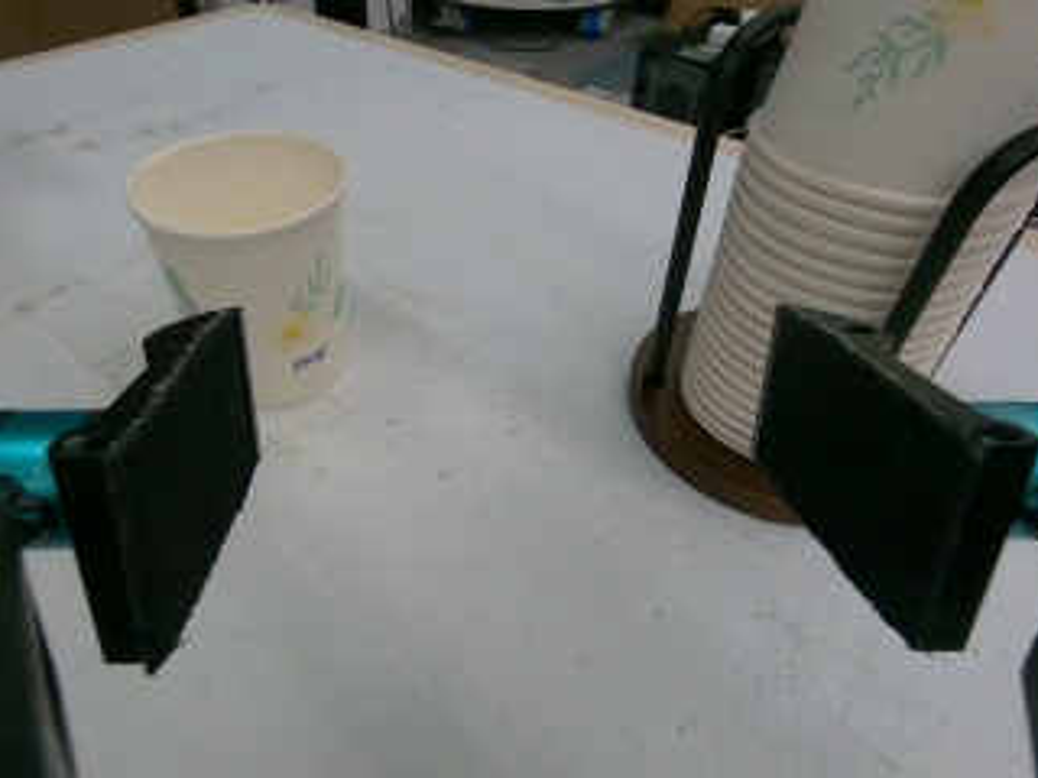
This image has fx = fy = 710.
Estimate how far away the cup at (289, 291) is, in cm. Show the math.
Real size: about 9.8 cm
Opposite edges: (212, 137), (334, 380)
Size in the image = sqrt((334 - 212)^2 + (380 - 137)^2) = 272 px
Distance = focal length * real size / size in the image = 710 * 9.8 / 272 = 25.6 cm
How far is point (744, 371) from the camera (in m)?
0.219
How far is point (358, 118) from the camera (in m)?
0.471
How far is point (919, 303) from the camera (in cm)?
17.0
